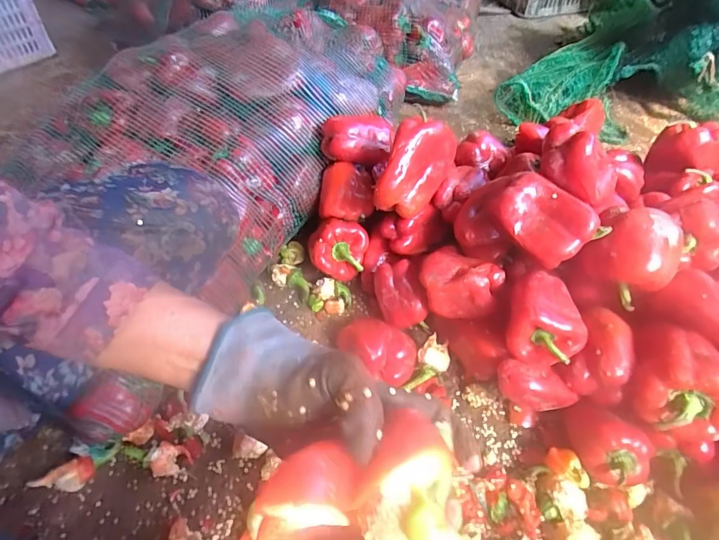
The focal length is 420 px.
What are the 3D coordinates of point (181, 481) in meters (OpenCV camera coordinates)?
(-0.189, 0.222, 0.453)

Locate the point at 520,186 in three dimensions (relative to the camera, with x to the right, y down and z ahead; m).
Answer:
(0.162, -0.086, 0.433)

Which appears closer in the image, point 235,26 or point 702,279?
point 702,279

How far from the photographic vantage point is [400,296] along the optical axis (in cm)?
53.5

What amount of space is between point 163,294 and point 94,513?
307mm

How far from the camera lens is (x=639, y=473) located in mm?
417

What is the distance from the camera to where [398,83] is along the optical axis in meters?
0.62

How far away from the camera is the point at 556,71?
2.290ft

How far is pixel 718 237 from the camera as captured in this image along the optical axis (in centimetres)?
41.6

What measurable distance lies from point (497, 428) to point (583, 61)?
59.2 cm

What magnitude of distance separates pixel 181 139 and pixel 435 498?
17.89 inches

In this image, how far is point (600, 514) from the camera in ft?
1.37

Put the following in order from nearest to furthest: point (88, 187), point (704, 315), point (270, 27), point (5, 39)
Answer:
point (88, 187)
point (704, 315)
point (270, 27)
point (5, 39)

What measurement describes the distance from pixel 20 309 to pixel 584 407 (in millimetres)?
497

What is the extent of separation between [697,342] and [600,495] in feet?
0.57

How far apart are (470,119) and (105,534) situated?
0.79m

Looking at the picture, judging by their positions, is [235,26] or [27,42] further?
[27,42]

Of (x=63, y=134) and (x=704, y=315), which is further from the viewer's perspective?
(x=63, y=134)

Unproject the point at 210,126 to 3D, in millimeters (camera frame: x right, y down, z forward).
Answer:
(-182, -175, 498)

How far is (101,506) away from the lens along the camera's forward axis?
430 millimetres

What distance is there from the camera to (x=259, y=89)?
0.51 metres

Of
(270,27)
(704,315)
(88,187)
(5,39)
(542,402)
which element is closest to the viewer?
(88,187)

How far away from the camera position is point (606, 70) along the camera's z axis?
2.165 ft
